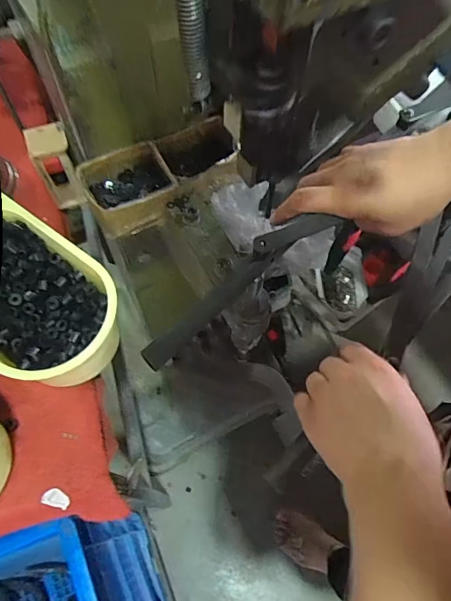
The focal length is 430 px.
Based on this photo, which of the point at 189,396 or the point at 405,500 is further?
the point at 189,396

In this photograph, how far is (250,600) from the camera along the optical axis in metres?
1.18

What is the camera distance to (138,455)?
984 millimetres

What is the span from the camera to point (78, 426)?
19.20 inches

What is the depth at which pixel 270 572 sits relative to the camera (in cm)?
123.1

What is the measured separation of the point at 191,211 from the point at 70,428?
0.952 feet

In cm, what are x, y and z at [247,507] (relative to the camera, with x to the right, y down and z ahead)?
(6.7, 63.9, 131.9)

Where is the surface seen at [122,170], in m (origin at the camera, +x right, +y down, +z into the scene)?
(-0.137, -0.173, 0.569)

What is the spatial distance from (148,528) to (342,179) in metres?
1.17

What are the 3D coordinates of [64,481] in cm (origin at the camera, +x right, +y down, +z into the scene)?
(-17.3, 19.4, 45.9)

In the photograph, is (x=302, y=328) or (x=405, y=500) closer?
(x=405, y=500)

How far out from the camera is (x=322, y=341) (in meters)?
1.58

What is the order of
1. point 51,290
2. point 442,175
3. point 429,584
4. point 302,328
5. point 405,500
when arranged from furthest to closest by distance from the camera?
point 302,328 > point 51,290 > point 442,175 > point 405,500 > point 429,584

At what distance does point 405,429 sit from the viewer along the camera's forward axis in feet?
0.93

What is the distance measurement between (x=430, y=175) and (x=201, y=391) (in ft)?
3.63

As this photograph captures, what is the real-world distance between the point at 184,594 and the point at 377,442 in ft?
3.71

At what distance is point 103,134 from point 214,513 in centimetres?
114.2

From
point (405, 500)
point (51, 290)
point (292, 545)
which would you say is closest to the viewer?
point (405, 500)

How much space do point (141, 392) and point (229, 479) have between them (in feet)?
1.27

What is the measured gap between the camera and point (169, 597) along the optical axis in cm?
109.6

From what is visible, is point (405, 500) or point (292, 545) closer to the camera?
point (405, 500)

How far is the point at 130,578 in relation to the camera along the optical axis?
0.88 metres

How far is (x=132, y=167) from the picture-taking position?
578mm
